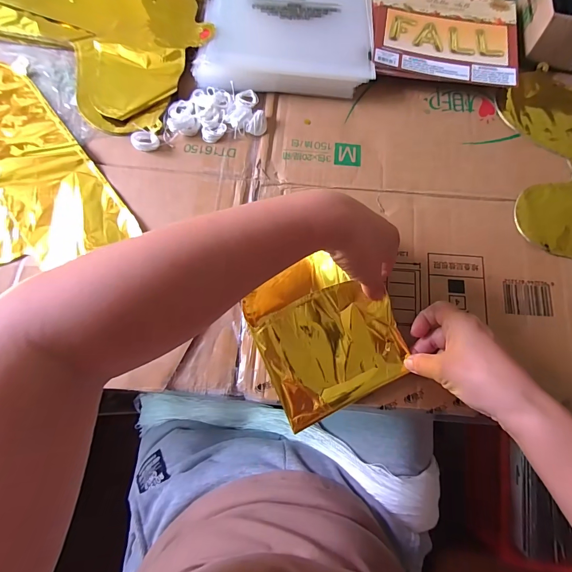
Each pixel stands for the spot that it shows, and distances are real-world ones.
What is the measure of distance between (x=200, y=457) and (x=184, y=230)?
0.380 m

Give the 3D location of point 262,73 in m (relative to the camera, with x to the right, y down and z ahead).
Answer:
(-0.028, -0.274, 0.432)

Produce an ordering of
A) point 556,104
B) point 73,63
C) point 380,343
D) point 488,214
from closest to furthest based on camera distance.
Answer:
point 380,343 < point 488,214 < point 556,104 < point 73,63

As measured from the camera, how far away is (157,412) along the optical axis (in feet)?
1.854

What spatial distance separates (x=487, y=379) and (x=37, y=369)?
0.955ft

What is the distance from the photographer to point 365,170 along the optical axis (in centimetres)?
41.4

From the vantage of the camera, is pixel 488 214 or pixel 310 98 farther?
pixel 310 98

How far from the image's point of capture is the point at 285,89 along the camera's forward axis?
44.9cm

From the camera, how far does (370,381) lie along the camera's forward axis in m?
0.348

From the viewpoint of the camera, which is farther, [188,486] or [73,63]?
[73,63]

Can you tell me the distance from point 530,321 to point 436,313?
0.413 ft

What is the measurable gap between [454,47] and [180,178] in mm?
410

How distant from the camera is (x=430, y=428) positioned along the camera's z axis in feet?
1.542

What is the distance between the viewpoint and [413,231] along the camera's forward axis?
38.9 centimetres

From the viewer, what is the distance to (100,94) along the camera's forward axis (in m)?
0.458

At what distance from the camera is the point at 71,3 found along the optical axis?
0.516m

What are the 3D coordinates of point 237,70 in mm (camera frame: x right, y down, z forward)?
(-58, -271, 426)

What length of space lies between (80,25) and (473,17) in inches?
22.06

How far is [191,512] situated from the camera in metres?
0.396

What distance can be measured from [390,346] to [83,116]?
0.470 m

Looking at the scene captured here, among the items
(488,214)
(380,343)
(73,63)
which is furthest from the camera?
(73,63)

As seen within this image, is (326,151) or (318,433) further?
(318,433)

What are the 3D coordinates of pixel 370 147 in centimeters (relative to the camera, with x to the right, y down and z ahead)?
(11.1, -17.9, 42.3)
